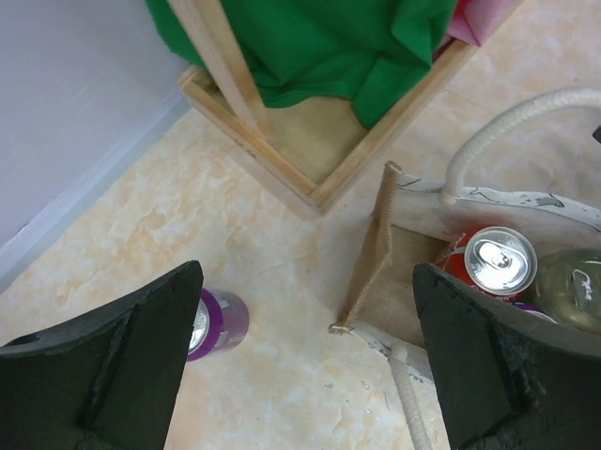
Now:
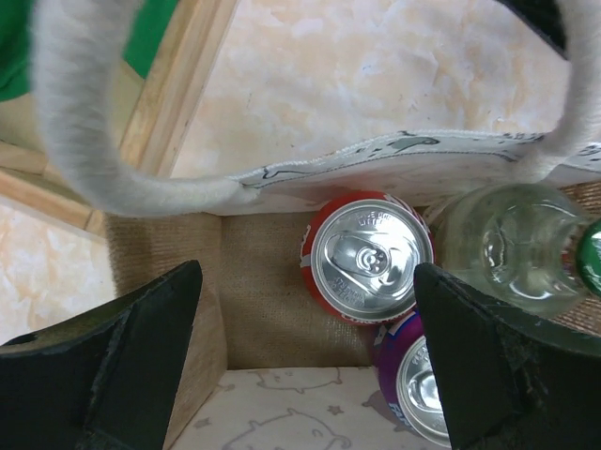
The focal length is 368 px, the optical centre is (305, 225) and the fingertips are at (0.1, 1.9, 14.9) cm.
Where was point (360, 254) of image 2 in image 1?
[495, 255]
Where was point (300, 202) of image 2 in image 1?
[440, 228]
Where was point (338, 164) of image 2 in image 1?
[505, 201]
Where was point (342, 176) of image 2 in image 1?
[492, 213]
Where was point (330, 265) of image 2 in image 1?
[474, 256]
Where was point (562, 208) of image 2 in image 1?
out of view
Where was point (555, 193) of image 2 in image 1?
out of view
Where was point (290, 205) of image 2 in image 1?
[431, 228]
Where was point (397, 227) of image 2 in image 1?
[519, 249]
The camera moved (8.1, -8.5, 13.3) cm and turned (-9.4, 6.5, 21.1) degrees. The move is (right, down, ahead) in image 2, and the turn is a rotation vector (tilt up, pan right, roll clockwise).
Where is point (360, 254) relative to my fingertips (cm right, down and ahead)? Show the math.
Same point in image 1: (495, 255)
Lens distortion: small
With the camera's turn undone = (495, 255) rotated by (9.4, -6.5, -21.1) degrees = (435, 135)
Shift in y = 135 − 254 = -119 px
Pixels from centre = 135 − 225 = -90 px
Depth = (focal length × move down − pixels from centre × move ahead) ÷ shift = (368 × (-8.5) − (-90) × 13.3) ÷ (-119) = (-3128 − (-1197)) ÷ (-119) = -1931 ÷ (-119) = 16.2 cm
Right of the camera = (x − centre x) × depth ÷ focal length = (360 − 305) × 16.2 ÷ 368 = 2.4 cm
Down from the camera = (y − centre y) × depth ÷ focal length = (254 − 225) × 16.2 ÷ 368 = 1.3 cm
Offset = (right, down, depth) − fingertips = (2.4, 1.3, 16.2) − (0.1, 1.9, 14.9) = (2.3, -0.6, 1.3) cm
Between the fingers? maybe
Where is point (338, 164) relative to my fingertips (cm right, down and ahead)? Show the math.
Same point in image 1: (505, 201)
Lens distortion: small
With the camera's turn undone = (505, 201) rotated by (9.4, -6.5, -21.1) degrees = (429, 80)
Shift in x = 429 − 338 = 91 px
Pixels from centre = 429 − 305 = 124 px
Depth = (focal length × move right − pixels from centre × move ahead) ÷ shift = (368 × 8.1 − 124 × 13.3) ÷ 91 = (2980.8 − 1649.2) ÷ 91 = 1331.6 ÷ 91 = 14.6 cm
Right of the camera = (x − centre x) × depth ÷ focal length = (338 − 305) × 14.6 ÷ 368 = 1.3 cm
Down from the camera = (y − centre y) × depth ÷ focal length = (164 − 225) × 14.6 ÷ 368 = -2.4 cm
Offset = (right, down, depth) − fingertips = (1.3, -2.4, 14.6) − (0.1, 1.9, 14.9) = (1.2, -4.3, -0.3) cm
Between the fingers? no
